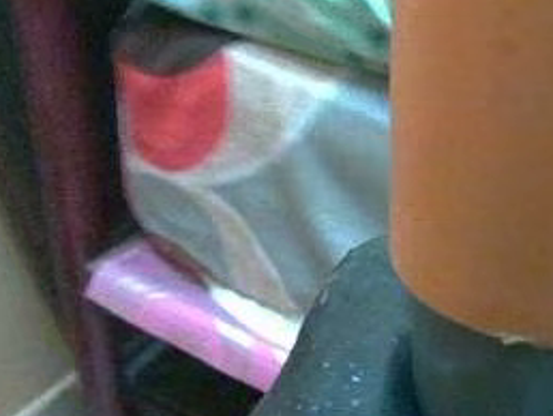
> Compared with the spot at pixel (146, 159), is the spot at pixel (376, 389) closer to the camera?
yes
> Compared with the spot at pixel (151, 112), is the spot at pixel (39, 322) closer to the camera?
no
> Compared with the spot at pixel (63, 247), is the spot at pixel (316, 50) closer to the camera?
yes
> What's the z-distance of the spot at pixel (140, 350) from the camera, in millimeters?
887 mm
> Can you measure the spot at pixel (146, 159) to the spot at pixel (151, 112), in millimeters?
47 mm
